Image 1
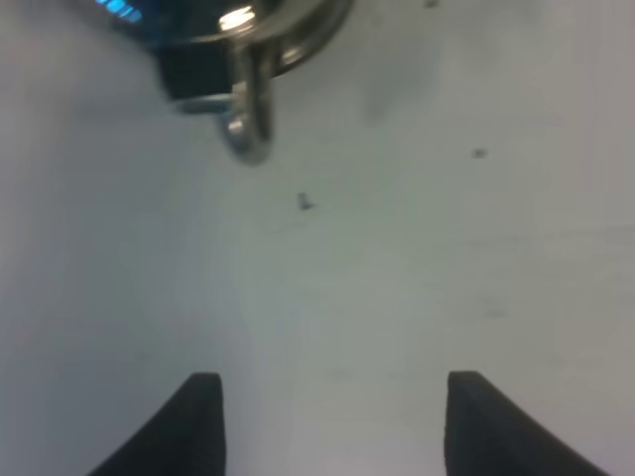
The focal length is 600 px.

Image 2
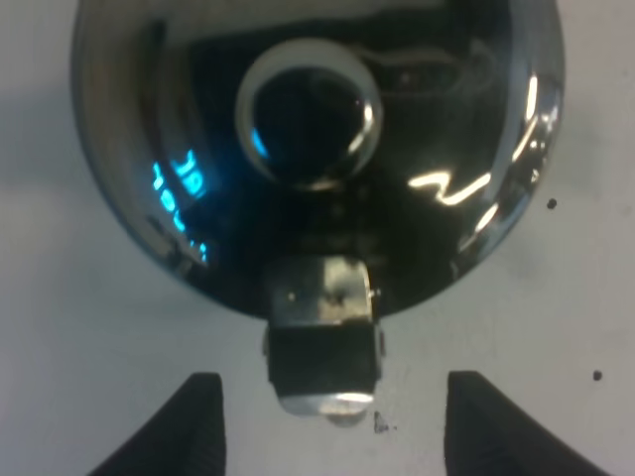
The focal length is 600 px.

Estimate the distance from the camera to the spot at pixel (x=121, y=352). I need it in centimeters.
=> 20.2 cm.
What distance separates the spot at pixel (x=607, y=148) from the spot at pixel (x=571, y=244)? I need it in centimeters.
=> 3.3 cm.
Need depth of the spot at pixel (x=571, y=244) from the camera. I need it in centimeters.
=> 19.8 cm.
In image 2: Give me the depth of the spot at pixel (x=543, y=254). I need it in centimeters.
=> 19.8 cm.
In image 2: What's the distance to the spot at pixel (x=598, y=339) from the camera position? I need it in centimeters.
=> 19.9 cm.
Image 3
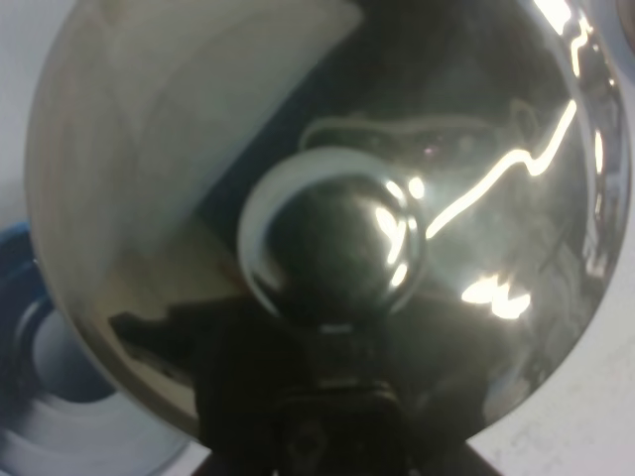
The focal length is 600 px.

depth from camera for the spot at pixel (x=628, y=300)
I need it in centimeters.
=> 23.9 cm.
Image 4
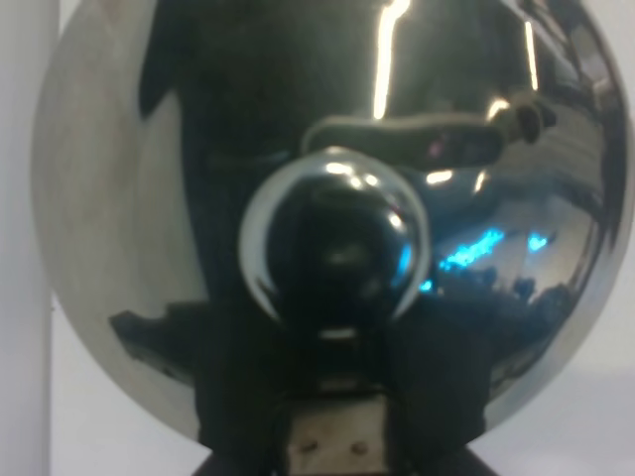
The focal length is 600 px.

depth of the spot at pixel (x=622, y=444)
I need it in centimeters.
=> 21.6 cm.
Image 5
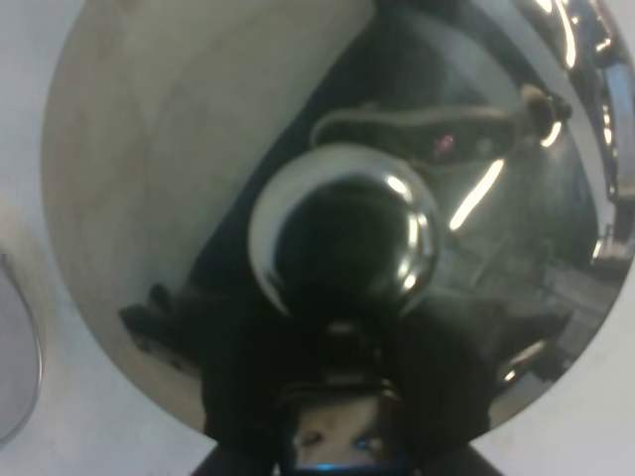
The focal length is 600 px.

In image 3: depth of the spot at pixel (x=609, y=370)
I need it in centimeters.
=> 23.9 cm.
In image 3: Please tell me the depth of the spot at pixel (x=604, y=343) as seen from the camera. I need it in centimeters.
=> 23.8 cm.
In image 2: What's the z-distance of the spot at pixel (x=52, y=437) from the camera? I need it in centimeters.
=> 20.5 cm.
